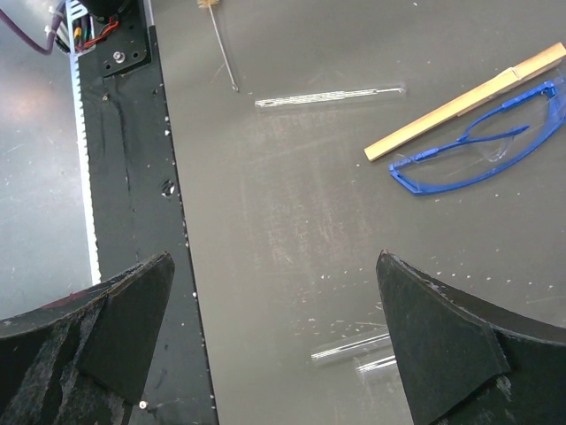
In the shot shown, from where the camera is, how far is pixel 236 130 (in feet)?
1.226

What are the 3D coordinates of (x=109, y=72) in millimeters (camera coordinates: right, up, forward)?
(-215, 177, 424)

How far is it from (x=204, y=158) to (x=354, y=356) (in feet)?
0.826

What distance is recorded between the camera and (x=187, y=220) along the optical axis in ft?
1.236

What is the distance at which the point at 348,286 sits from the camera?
0.321m

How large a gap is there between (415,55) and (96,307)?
1.139 feet

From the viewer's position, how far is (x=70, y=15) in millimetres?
464

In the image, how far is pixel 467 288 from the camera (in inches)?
11.56

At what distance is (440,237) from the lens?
0.304 m

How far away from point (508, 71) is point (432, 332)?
11.39 inches

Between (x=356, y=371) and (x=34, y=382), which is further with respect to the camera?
(x=356, y=371)

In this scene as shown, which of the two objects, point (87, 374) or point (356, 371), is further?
point (356, 371)

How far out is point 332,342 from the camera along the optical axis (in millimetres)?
319

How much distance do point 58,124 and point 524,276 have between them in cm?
54.0

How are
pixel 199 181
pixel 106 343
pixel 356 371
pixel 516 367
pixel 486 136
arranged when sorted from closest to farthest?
1. pixel 516 367
2. pixel 106 343
3. pixel 486 136
4. pixel 356 371
5. pixel 199 181

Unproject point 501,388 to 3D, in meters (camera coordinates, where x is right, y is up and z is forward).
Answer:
(0.043, -0.034, 0.068)

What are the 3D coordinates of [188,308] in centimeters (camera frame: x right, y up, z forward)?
(-9.8, -9.7, 36.1)

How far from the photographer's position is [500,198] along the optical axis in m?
0.295

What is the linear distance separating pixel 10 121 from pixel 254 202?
37.7 cm

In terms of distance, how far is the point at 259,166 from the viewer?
0.361 meters

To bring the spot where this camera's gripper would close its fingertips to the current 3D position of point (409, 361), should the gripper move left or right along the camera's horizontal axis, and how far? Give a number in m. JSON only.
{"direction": "right", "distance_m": 0.046}

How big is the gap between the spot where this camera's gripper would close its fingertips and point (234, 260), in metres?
0.213

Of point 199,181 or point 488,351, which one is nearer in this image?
point 488,351

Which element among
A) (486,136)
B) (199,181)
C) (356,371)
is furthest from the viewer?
(199,181)

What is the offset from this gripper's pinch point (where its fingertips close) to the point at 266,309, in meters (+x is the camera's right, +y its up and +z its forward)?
(-0.012, -0.072, 0.191)

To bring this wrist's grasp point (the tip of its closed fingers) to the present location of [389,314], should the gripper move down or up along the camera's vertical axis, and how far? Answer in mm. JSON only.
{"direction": "down", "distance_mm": 19}

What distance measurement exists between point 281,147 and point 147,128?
0.168m
